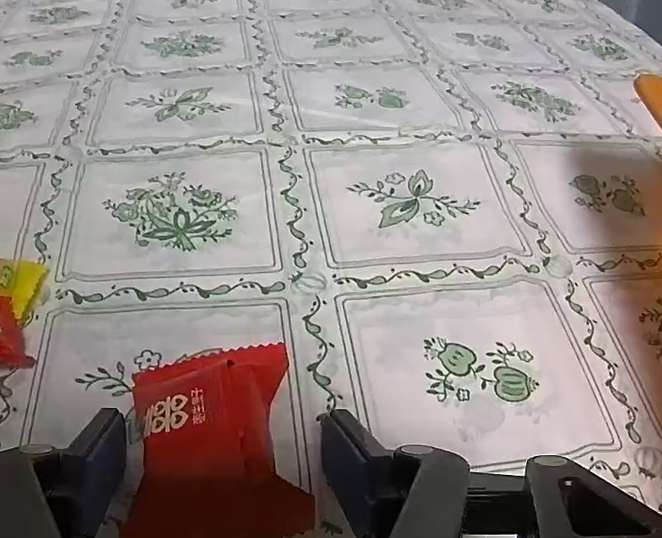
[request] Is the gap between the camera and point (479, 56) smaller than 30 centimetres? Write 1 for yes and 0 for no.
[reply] 0
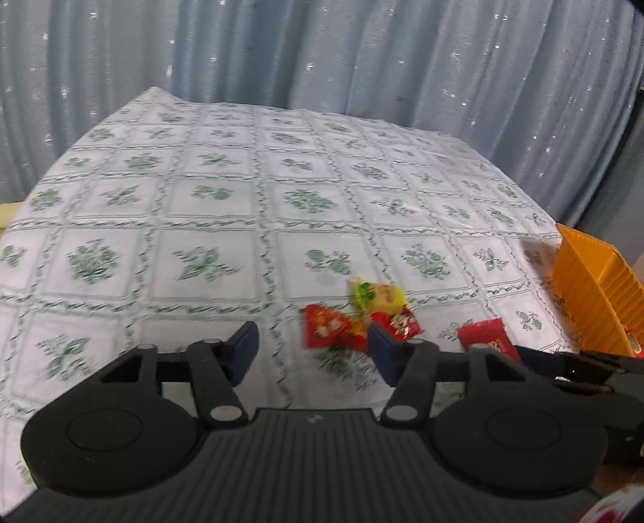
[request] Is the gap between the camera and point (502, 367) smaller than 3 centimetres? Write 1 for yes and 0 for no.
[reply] 0
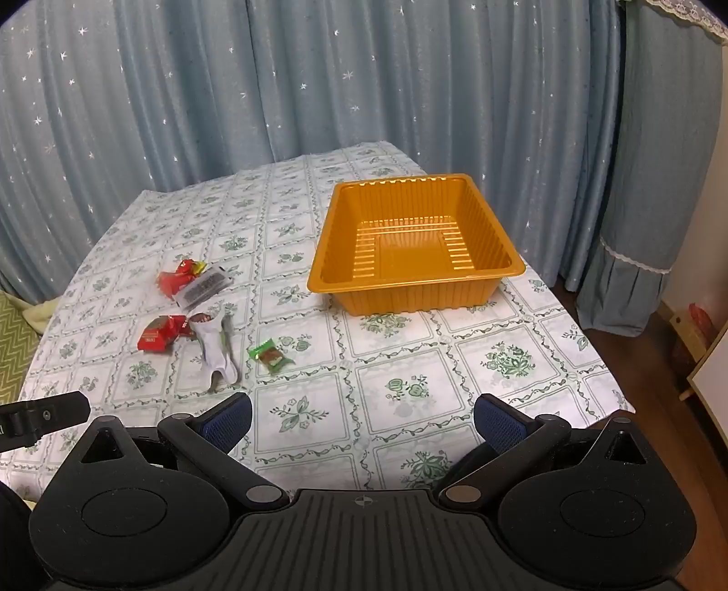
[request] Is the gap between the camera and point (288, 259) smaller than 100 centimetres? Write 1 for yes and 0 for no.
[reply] 1
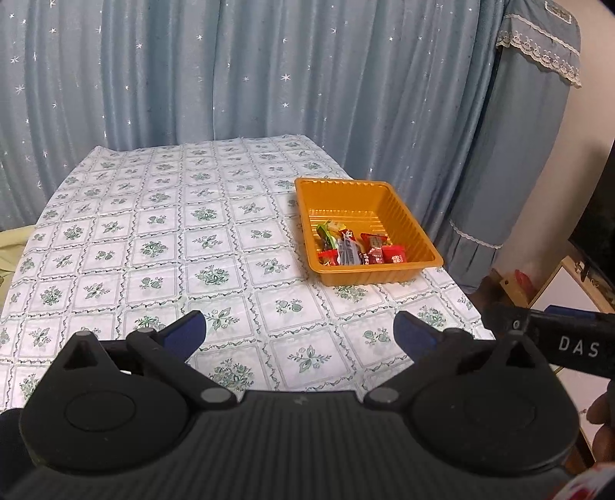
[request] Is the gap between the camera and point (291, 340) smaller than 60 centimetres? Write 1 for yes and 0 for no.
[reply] 1
